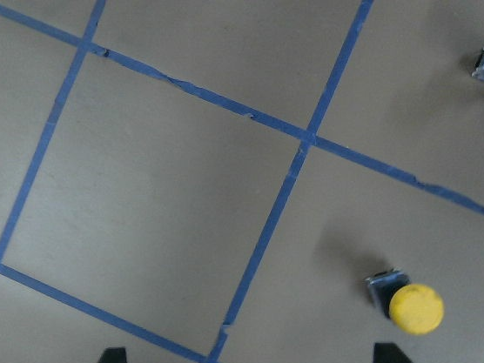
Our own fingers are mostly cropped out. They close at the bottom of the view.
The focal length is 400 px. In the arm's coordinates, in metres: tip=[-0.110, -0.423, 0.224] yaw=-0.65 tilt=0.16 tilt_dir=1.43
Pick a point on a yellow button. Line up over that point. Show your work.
Yellow button: at (415, 307)
Going straight down, the gripper lands at: (250, 280)
Gap right in the picture ≈ 0.125 m
Gap up in the picture ≈ -0.011 m
Picture right, in the arm's axes = (cos(yaw), sin(yaw)) = (cos(-0.65), sin(-0.65)) = (0.796, -0.605)
Picture up, in the arm's axes = (-sin(yaw), cos(yaw)) = (0.605, 0.796)
Move = gap right × picture right + gap up × picture up = 0.125 × (0.796, -0.605) + (-0.011) × (0.605, 0.796) = (0.093, -0.084) m
Target = tip + move = (-0.110, -0.423) + (0.093, -0.084) = (-0.017, -0.507) m
Length of the move = √(0.093² + (-0.084)²) = 0.125 m
Lined up before moving (within 0.02 m)? 0.125 ≥ 0.02, so no
